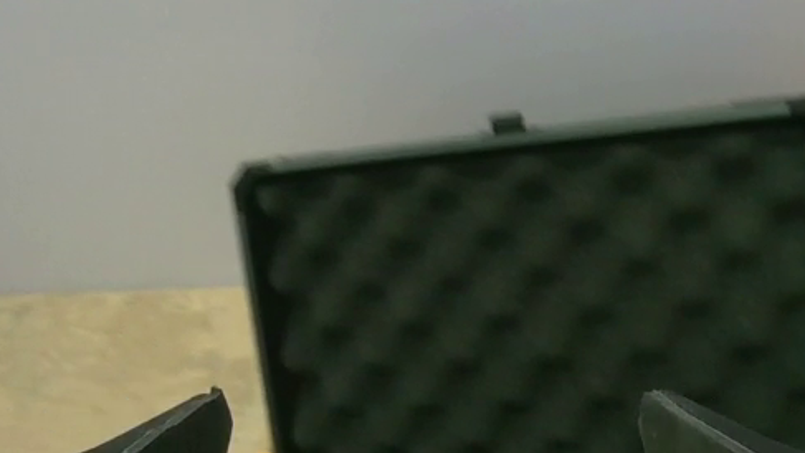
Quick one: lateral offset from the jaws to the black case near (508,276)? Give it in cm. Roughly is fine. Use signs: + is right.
4
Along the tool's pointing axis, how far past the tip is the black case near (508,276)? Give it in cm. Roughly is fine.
19
